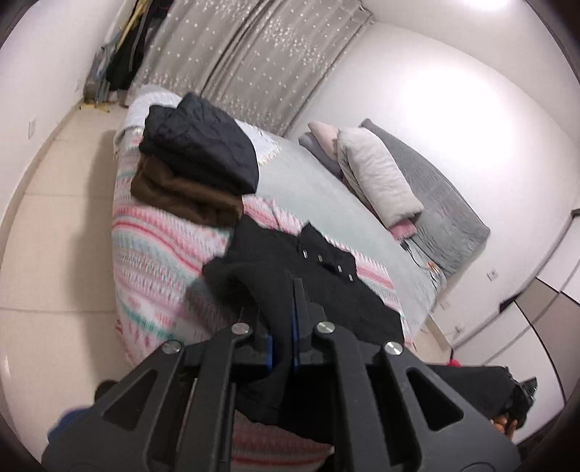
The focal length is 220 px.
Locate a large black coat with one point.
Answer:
(326, 287)

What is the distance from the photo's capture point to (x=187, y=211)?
0.426 m

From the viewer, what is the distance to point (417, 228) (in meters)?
1.704

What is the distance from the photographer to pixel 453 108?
1.478 meters

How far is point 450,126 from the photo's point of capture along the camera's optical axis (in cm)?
153.6

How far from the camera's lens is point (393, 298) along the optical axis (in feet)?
2.594

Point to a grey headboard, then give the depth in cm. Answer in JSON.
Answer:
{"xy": [435, 196], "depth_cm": 163.4}

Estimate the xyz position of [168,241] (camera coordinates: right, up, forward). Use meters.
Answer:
(-0.202, -0.018, 0.361)

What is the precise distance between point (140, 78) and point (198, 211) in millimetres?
1941

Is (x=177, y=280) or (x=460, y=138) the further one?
(x=460, y=138)

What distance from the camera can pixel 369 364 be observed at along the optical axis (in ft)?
0.218

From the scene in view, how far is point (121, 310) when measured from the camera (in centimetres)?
28.7

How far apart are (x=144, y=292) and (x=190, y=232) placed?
167 millimetres

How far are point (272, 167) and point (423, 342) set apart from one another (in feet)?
5.857

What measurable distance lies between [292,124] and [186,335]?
3.008m

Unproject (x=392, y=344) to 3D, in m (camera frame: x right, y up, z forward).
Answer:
(0.040, -0.042, 0.068)

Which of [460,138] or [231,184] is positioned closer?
[231,184]

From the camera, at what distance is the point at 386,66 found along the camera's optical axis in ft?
6.412

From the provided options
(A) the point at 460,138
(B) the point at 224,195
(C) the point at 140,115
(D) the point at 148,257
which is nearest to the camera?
(D) the point at 148,257

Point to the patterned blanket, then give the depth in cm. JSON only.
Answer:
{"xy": [156, 254], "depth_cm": 32.4}
